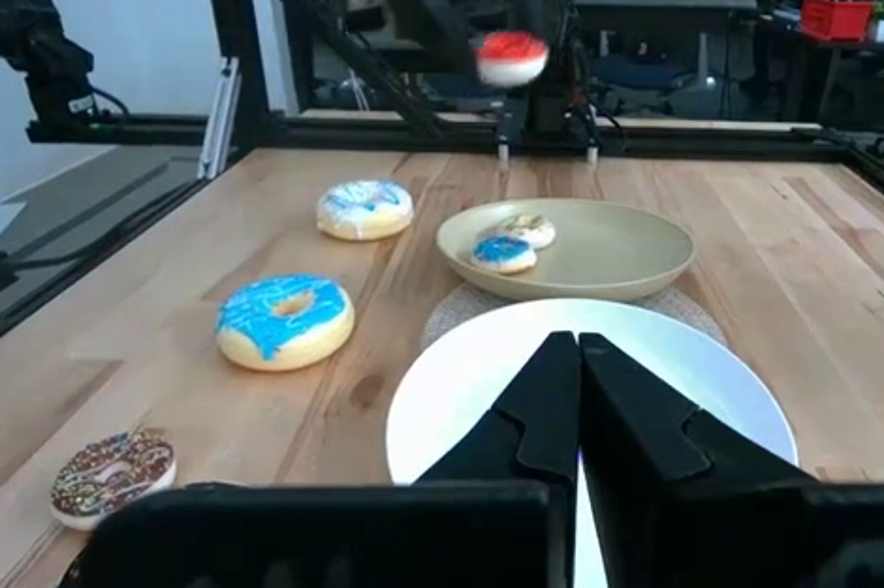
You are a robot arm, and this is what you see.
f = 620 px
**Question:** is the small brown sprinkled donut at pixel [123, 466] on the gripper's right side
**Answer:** No.

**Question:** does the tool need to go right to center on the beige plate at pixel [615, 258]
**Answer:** Yes.

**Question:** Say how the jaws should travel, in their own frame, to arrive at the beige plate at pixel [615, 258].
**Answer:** Right by 6.1 cm, down by 11.9 cm, forward by 35.9 cm.

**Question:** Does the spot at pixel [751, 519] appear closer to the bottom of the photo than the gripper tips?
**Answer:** Yes.

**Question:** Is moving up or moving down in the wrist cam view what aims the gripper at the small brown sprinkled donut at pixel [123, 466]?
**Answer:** Down.

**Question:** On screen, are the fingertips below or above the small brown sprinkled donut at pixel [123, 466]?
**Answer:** Above.

